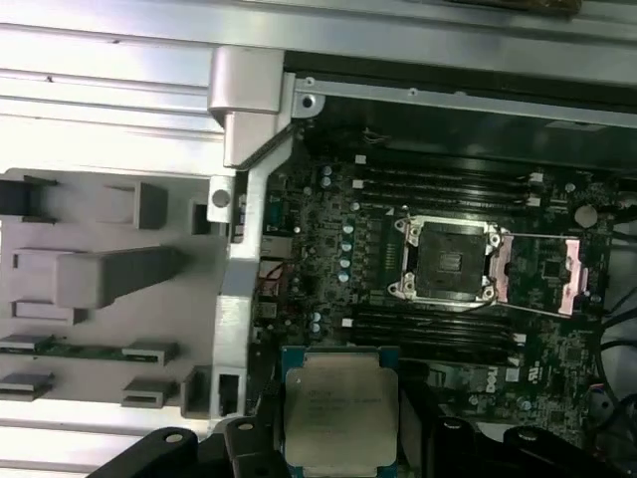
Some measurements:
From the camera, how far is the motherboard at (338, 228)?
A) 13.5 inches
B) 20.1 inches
A

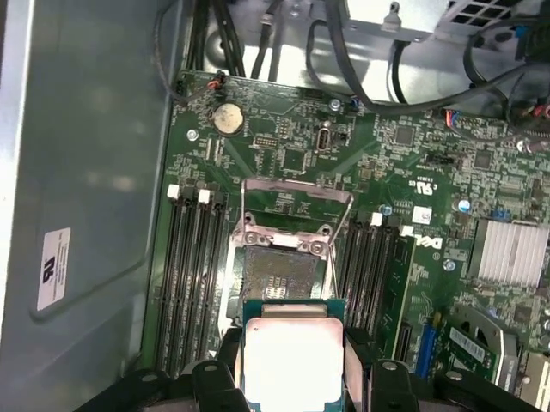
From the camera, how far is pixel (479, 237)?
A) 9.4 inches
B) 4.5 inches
A

